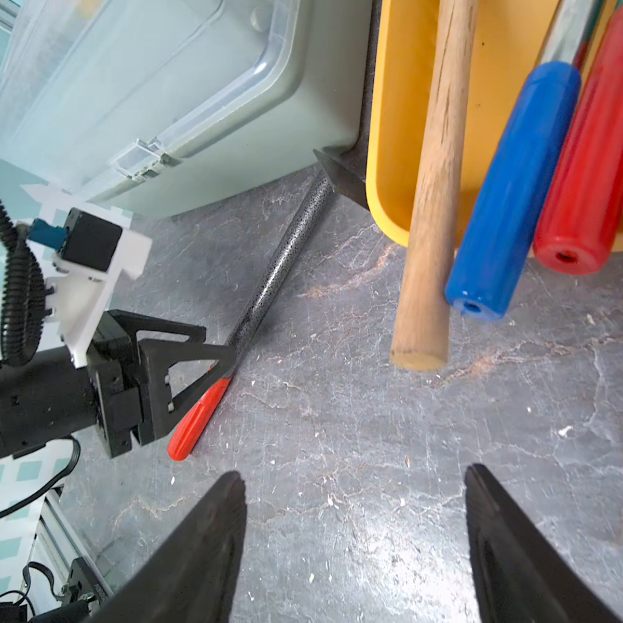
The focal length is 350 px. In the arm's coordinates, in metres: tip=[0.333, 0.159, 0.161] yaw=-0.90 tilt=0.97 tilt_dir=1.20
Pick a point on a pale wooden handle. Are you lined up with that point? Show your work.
Pale wooden handle: pixel (420, 344)
Going straight down, the gripper lands at: (501, 462)
Offset right in the image: about 0.002 m
Offset up in the image: about 0.048 m
Image right, in the arm's axes = (cos(yaw), sin(yaw)) = (cos(-0.90), sin(-0.90)) = (0.622, -0.783)
Image up, in the arm's axes = (-sin(yaw), cos(yaw)) = (0.783, 0.622)
Move = offset right * image right + offset up * image up = 0.002 * (0.622, -0.783) + 0.048 * (0.783, 0.622) = (0.039, 0.028) m
New position = tip + move = (0.333, 0.159) + (0.039, 0.028) = (0.372, 0.187) m
Distance to move = sqrt(0.039^2 + 0.028^2) = 0.048 m
Lined up (within 0.02 m)? 0.048 >= 0.02, so no
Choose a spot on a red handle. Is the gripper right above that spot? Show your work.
Red handle: pixel (195, 429)
Going straight down, the gripper lands at: (501, 462)
Offset right in the image: about -0.309 m
Offset up in the image: about 0.016 m
Image right, in the arm's axes = (cos(yaw), sin(yaw)) = (cos(-0.90), sin(-0.90)) = (0.622, -0.783)
Image up, in the arm's axes = (-sin(yaw), cos(yaw)) = (0.783, 0.622)
Move = offset right * image right + offset up * image up = -0.309 * (0.622, -0.783) + 0.016 * (0.783, 0.622) = (-0.180, 0.252) m
New position = tip + move = (0.333, 0.159) + (-0.180, 0.252) = (0.153, 0.411) m
Distance to move = sqrt((-0.180)^2 + 0.252^2) = 0.310 m
Lined up (within 0.02 m)? 0.310 >= 0.02, so no
